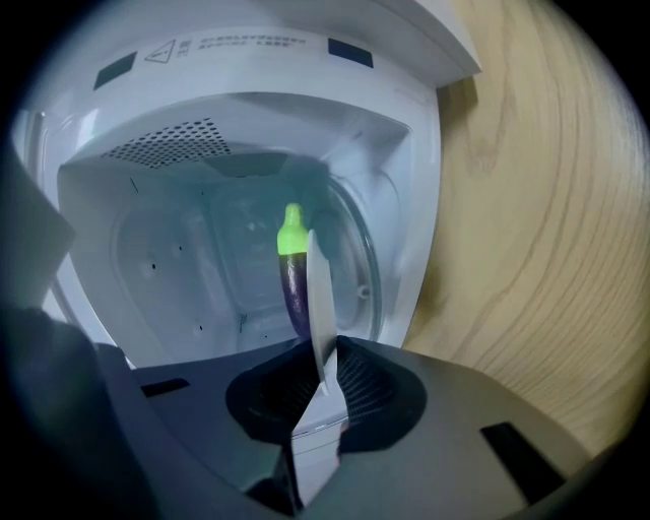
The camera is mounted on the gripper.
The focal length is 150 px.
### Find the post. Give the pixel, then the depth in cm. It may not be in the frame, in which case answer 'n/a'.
n/a

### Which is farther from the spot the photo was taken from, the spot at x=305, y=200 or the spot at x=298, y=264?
the spot at x=305, y=200

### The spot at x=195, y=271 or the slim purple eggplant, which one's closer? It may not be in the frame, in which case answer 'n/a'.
the slim purple eggplant

